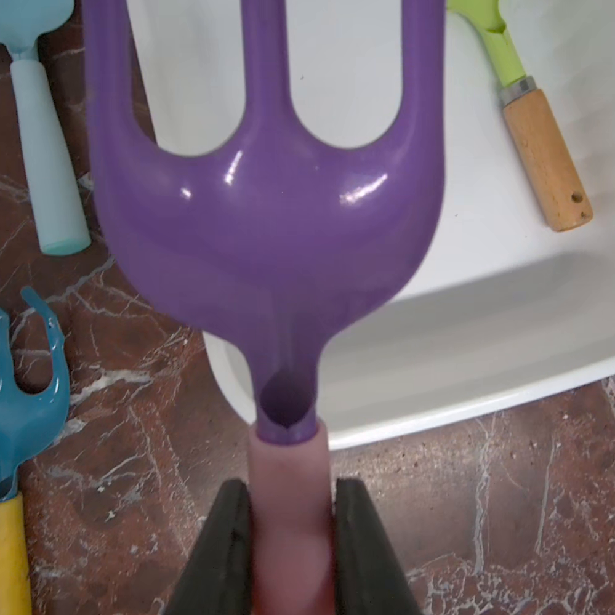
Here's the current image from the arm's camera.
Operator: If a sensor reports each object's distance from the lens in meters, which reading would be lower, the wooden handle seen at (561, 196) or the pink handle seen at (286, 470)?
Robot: the pink handle
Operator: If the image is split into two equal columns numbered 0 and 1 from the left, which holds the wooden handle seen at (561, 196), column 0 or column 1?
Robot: column 1
